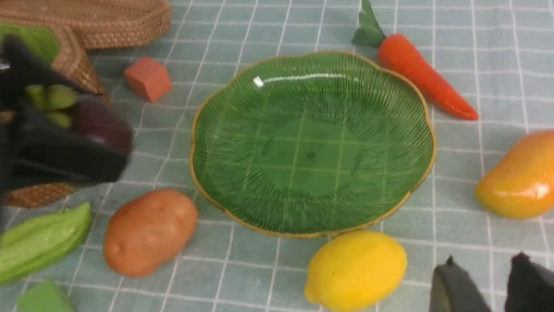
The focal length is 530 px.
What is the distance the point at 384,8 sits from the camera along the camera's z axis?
2.330 ft

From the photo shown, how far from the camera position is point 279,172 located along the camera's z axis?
560 mm

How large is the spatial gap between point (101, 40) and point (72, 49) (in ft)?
0.252

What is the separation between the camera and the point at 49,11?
2.452ft

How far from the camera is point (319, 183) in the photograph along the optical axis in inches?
21.43

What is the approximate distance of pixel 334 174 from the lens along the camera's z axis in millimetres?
550

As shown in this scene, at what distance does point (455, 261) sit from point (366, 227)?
8.6 centimetres

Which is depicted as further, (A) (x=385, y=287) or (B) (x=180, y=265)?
(B) (x=180, y=265)

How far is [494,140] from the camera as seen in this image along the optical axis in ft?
1.809

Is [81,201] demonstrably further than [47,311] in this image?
Yes

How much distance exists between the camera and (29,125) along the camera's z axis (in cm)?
29.4

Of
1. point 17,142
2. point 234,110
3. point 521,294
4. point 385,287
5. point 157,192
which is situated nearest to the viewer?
point 521,294

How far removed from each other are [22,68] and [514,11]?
580 mm

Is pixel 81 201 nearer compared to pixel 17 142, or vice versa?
pixel 17 142

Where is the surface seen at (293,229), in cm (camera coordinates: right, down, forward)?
(1.6, 7.0, 50.0)

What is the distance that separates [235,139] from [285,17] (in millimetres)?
228

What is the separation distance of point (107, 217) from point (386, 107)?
1.050 ft

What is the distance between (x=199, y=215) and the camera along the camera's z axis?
1.756 ft

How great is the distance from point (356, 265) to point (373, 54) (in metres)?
0.327

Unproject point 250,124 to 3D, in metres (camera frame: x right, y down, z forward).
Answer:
(-0.030, -0.036, 0.601)

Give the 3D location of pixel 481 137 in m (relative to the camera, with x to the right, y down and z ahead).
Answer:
(0.216, -0.019, 0.557)

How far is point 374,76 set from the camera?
588 mm

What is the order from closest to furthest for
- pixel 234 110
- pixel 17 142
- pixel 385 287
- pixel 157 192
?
pixel 17 142 < pixel 385 287 < pixel 157 192 < pixel 234 110
